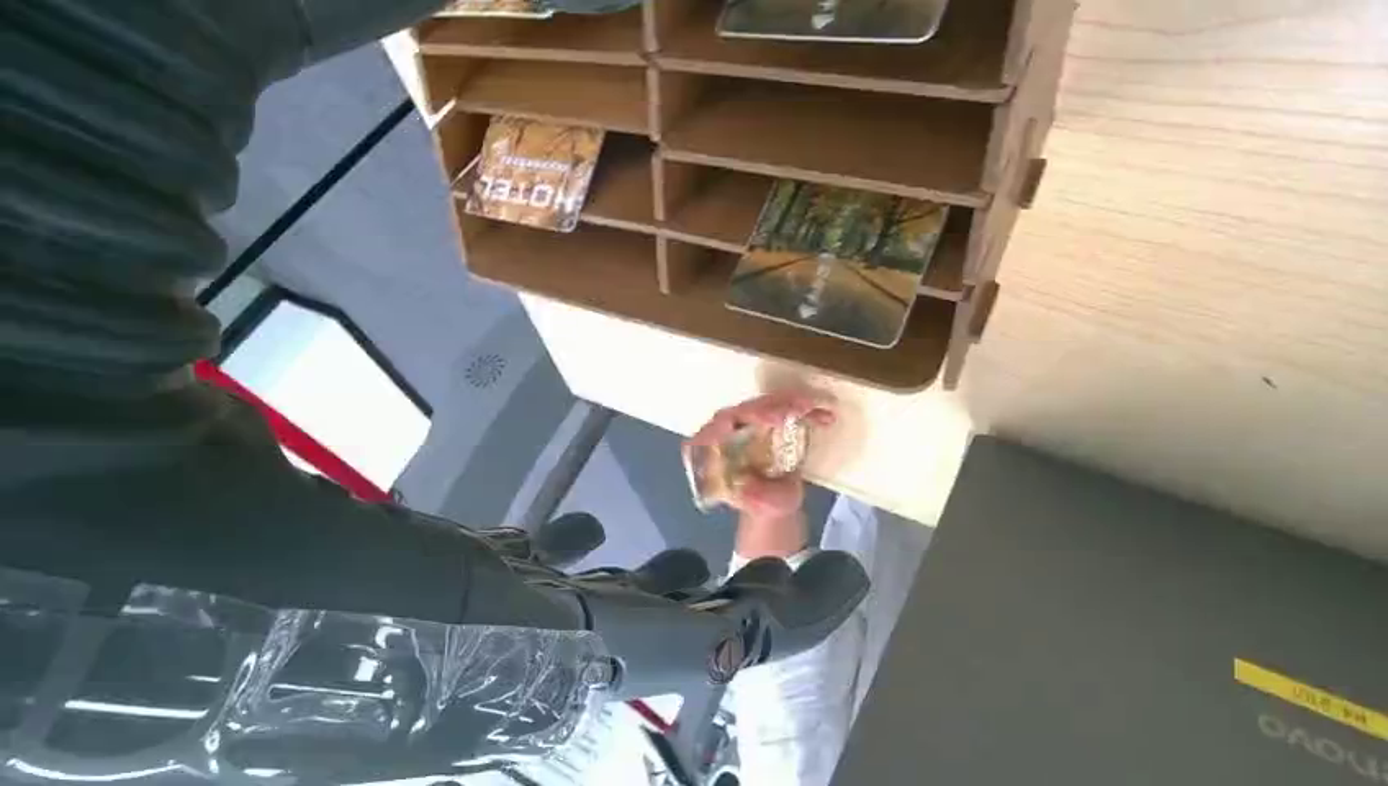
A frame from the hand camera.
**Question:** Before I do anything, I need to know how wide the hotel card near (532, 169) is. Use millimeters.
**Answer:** Approximately 37mm.

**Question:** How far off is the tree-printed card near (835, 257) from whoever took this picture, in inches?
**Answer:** Around 7.8in.

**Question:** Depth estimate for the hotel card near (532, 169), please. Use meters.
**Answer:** That's 0.247m.

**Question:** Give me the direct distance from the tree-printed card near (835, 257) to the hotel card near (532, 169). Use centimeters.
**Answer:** ~11.5cm

